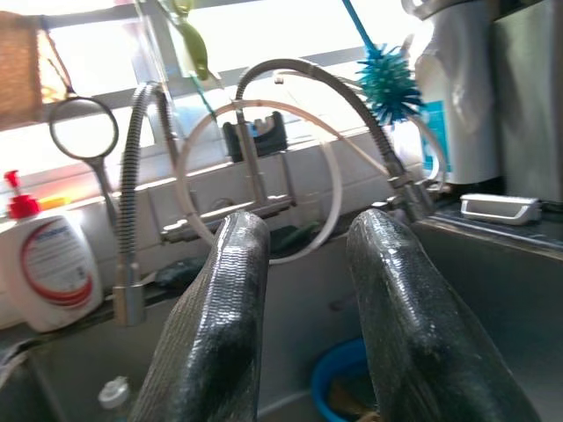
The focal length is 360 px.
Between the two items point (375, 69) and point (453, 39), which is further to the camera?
point (453, 39)

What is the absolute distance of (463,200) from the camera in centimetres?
44.1

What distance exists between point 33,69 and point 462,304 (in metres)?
0.510

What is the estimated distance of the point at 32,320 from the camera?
392 millimetres

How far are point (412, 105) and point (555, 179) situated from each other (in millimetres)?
186

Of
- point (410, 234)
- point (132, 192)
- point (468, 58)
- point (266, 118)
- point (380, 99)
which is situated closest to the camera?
point (410, 234)

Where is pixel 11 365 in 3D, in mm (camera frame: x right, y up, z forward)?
(-285, -159, 359)

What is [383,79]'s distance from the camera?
366mm

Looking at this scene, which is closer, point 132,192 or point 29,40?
point 132,192

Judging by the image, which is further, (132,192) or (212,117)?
(212,117)

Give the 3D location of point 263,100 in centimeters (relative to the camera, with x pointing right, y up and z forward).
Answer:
(-2.8, 14.5, 44.9)

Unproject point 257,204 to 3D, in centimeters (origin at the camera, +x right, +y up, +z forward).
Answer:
(-3.8, 1.1, 46.8)

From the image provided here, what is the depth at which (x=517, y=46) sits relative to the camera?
0.391 meters

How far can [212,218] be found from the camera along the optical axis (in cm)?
45.2

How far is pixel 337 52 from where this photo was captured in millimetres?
551

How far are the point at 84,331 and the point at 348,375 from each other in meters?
0.348

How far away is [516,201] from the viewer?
389mm

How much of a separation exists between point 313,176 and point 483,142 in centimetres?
23.1

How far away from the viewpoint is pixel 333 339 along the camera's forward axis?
0.516 meters

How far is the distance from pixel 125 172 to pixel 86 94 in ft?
0.743

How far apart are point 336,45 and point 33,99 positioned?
434 millimetres

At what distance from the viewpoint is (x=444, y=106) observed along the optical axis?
1.514 ft

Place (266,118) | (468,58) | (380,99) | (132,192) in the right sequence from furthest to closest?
1. (266,118)
2. (468,58)
3. (380,99)
4. (132,192)
